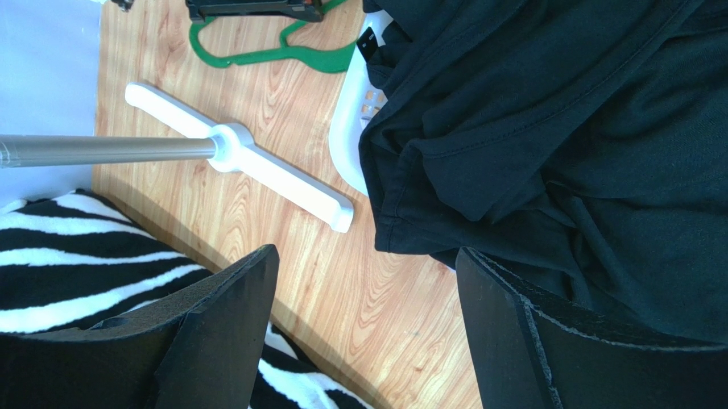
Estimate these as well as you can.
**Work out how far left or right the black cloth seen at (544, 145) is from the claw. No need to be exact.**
9 cm to the right

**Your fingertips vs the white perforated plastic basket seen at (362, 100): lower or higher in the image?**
lower

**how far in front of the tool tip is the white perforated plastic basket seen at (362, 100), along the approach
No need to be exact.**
14 cm

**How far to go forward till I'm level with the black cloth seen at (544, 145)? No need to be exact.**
6 cm

